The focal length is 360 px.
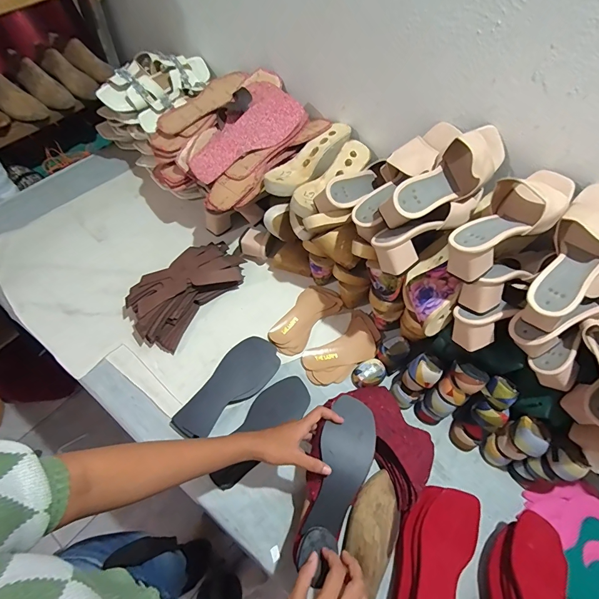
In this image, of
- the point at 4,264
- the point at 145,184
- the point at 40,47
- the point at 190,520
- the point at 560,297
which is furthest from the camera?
the point at 190,520

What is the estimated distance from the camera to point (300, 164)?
2.437 feet

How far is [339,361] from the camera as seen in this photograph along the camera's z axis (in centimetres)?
71.7

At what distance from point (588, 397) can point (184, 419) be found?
0.629m

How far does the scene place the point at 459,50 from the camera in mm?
533

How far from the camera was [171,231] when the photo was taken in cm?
85.5

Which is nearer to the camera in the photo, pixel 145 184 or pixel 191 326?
pixel 191 326

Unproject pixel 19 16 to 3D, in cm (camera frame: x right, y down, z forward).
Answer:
(-67.1, -67.7, 85.2)

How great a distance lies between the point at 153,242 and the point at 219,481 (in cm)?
50.1

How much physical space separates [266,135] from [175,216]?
0.341 m

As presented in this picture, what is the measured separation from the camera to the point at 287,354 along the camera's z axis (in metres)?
0.718

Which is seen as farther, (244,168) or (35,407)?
(35,407)

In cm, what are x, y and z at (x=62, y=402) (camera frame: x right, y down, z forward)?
(-86.8, 37.9, 130.2)

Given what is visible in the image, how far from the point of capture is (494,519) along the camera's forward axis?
594mm

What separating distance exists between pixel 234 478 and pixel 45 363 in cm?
103.9

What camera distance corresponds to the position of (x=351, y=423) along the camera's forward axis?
56.3 centimetres

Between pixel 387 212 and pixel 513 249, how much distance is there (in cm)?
22.8

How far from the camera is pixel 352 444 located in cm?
54.6

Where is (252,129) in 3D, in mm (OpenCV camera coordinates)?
(-96, -347, 725)

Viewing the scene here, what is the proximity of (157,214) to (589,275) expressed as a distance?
2.898 ft

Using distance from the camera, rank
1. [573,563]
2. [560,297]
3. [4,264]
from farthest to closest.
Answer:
[4,264] → [573,563] → [560,297]

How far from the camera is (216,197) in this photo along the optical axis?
2.305 ft

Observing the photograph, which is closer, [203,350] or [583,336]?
[583,336]
